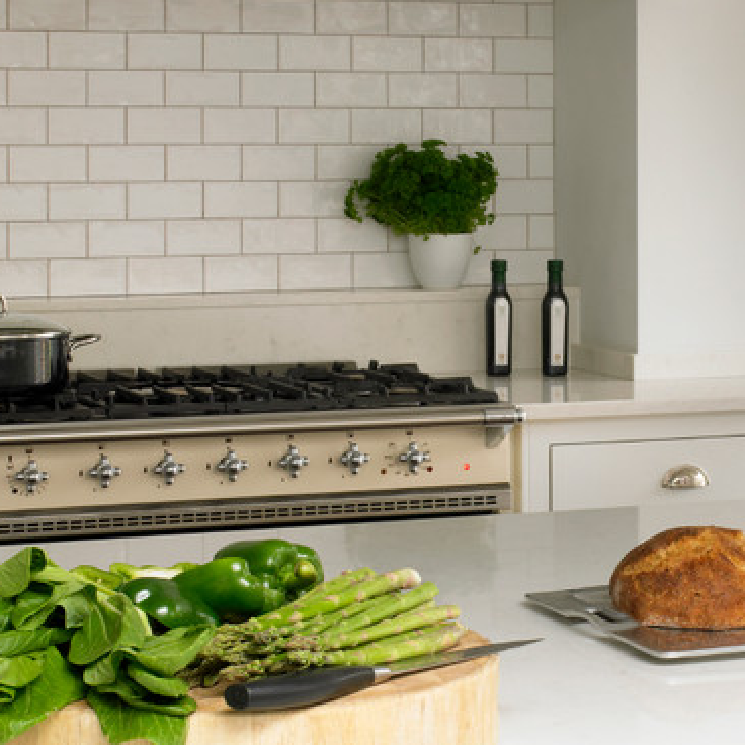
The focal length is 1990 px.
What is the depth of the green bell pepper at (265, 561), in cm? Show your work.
Edge pixels: (232, 542), (311, 588)
True size parallel to the image plane ≈ 7.9 cm
Apparent size = √((311 − 232)² + (588 − 542)²) = 91 px
Depth = focal length × true size ÷ apparent size = 1990 × 7.9 ÷ 91 = 172.8 cm
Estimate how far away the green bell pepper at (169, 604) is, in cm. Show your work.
Edge pixels: (121, 586), (217, 621)
True size parallel to the image plane ≈ 8.0 cm
Apparent size = √((217 − 121)² + (621 − 586)²) = 102 px
Depth = focal length × true size ÷ apparent size = 1990 × 8.0 ÷ 102 = 156.1 cm
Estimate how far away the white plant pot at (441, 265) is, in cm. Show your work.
Edge pixels: (407, 247), (476, 247)
True size parallel to the image plane ≈ 15.7 cm
Apparent size = 476 − 407 = 69 px
Depth = focal length × true size ÷ apparent size = 1990 × 15.7 ÷ 69 = 452.8 cm
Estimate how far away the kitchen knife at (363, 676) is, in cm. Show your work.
Edge pixels: (224, 694), (540, 640)
True size parallel to the image plane ≈ 22.6 cm
Apparent size = √((540 − 224)² + (694 − 640)²) = 321 px
Depth = focal length × true size ÷ apparent size = 1990 × 22.6 ÷ 321 = 140.1 cm
